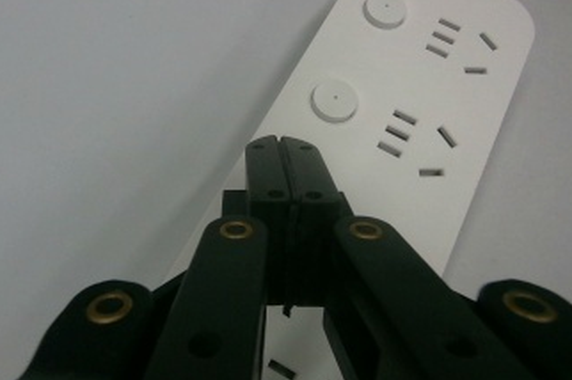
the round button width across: 0.015 m
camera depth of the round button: 0.125 m
